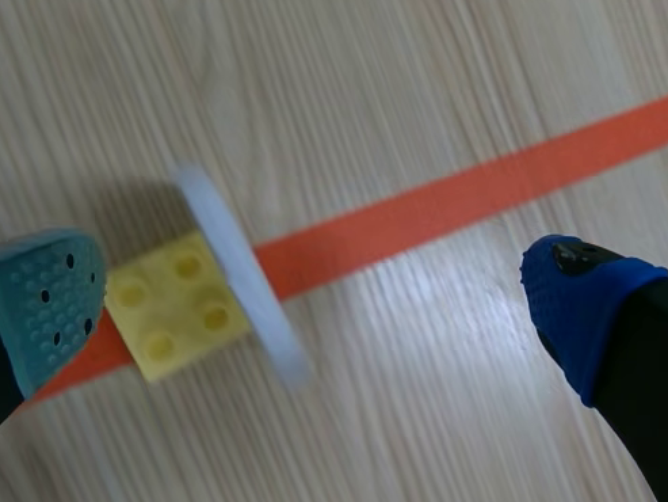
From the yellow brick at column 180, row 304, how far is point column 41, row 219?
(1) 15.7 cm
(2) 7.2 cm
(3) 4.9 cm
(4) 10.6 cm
(3)
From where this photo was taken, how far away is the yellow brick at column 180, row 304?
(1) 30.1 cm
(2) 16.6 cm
(2)
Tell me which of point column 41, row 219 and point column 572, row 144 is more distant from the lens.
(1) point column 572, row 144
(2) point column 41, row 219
(1)
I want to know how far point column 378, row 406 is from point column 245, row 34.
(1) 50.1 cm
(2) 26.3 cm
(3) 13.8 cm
(3)
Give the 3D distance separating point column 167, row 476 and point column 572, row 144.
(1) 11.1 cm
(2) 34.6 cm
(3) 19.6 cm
(3)
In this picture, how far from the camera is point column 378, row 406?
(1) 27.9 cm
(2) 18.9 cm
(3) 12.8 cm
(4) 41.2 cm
(2)
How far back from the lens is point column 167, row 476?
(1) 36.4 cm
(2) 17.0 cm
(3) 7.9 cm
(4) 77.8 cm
(2)
